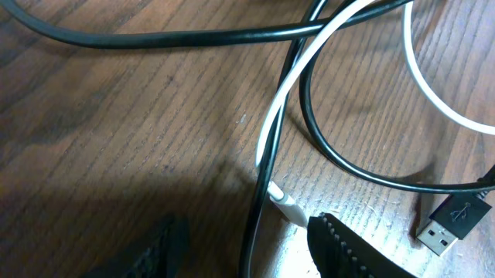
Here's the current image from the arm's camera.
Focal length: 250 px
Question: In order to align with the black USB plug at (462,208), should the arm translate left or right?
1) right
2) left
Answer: 1) right

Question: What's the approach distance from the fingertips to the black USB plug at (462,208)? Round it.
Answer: 0.02 metres

